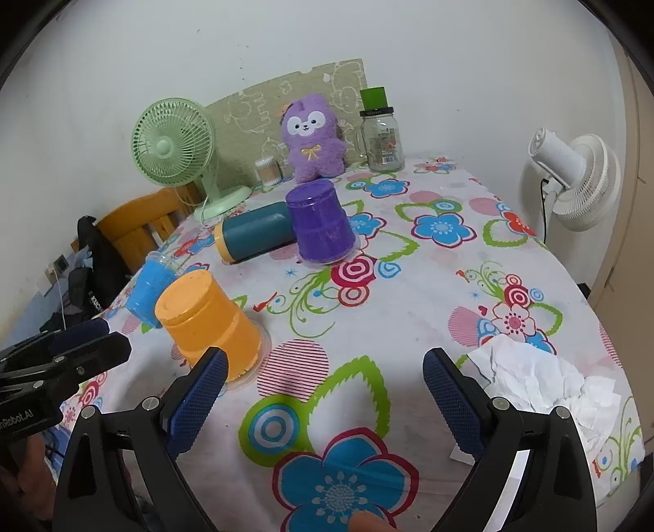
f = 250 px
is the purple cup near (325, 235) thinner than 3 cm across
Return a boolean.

false

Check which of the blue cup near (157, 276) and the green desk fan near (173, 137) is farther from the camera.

green desk fan

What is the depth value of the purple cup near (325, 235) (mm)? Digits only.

255

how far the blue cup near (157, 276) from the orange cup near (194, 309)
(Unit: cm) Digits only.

17.4

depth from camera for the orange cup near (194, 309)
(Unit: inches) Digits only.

5.7

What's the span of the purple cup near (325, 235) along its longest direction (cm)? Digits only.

9.2

